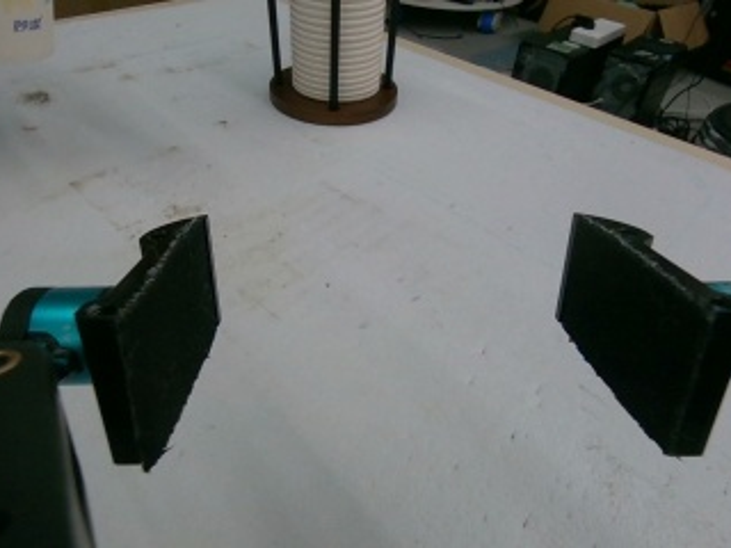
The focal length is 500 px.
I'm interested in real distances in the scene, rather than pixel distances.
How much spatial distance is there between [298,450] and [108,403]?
0.120m

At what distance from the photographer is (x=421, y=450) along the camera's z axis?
0.186m

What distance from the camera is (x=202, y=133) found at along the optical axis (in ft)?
1.167

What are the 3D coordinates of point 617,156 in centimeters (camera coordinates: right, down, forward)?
(18.6, -8.7, 37.2)

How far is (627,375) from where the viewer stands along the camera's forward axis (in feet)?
0.302

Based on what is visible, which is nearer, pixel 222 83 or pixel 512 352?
pixel 512 352

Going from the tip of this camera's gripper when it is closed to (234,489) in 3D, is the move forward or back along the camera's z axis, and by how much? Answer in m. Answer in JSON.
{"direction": "forward", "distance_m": 0.057}

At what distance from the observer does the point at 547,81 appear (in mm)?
1561

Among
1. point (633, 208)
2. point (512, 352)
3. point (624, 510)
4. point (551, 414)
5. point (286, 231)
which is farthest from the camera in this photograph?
point (633, 208)

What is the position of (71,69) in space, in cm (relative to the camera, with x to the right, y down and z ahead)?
(-25.8, -18.0, 42.4)

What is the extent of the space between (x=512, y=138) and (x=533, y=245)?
0.432ft

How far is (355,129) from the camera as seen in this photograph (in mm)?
376

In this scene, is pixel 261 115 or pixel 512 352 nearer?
pixel 512 352

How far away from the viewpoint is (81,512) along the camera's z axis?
0.155ft

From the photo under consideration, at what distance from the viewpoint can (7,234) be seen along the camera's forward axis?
259 millimetres

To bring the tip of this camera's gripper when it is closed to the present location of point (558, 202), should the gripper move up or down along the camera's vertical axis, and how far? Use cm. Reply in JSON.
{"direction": "up", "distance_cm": 5.4}

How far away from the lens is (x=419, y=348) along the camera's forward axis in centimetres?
22.3

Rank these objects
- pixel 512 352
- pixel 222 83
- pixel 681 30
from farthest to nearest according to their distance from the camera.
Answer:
pixel 681 30
pixel 222 83
pixel 512 352

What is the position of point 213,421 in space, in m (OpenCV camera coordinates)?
(-0.058, 0.057, 0.188)

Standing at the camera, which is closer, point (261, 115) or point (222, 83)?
point (261, 115)

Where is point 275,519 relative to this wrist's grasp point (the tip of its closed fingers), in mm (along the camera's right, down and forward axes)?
(-35, 74, 51)

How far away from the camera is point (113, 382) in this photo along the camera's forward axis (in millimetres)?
71

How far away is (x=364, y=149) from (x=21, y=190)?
0.720 ft

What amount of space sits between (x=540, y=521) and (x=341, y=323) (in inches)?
4.40

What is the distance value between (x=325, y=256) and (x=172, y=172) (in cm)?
12.8

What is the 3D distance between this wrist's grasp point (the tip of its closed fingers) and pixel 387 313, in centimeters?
12.5

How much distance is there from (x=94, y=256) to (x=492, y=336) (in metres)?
0.203
